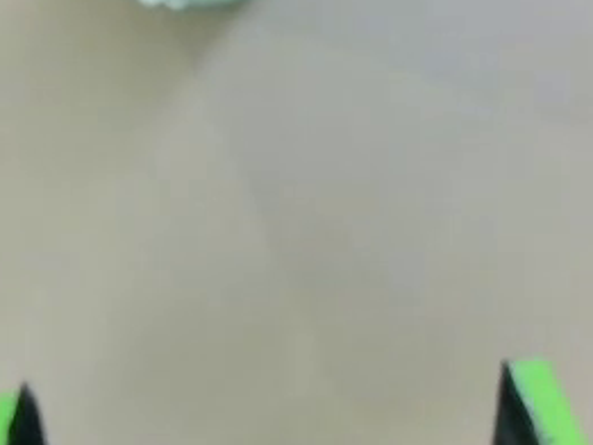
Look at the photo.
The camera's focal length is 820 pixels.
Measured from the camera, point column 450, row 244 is fourteen inches away.
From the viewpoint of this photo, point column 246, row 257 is fourteen inches away.
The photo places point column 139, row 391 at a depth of fifteen inches.
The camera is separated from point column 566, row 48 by thirteen inches.
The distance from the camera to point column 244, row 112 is fourteen inches.
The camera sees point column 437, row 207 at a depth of fourteen inches.
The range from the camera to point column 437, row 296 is fourteen inches.
